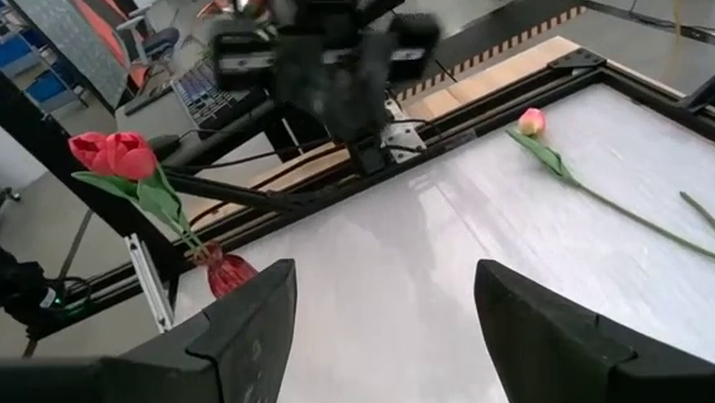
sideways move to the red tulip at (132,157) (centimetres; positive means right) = -17.3
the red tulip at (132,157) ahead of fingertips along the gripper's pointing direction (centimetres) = 20.1
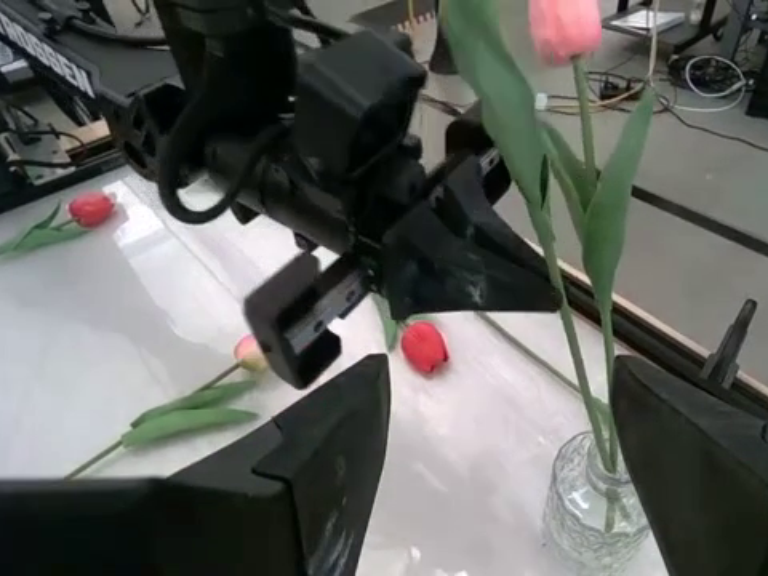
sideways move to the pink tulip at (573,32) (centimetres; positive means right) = 4.1
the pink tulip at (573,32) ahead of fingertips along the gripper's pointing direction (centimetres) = 15.1
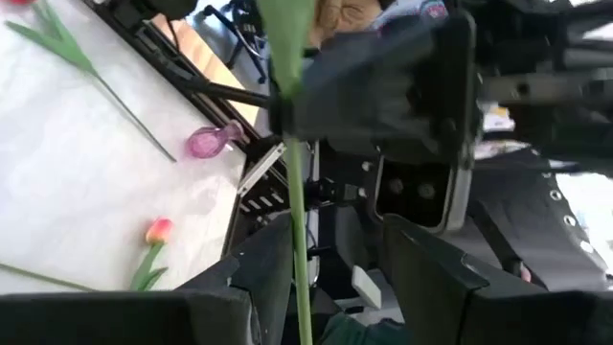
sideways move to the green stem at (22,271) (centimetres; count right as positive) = -32.7
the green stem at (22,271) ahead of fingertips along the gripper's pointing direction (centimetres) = 18.5
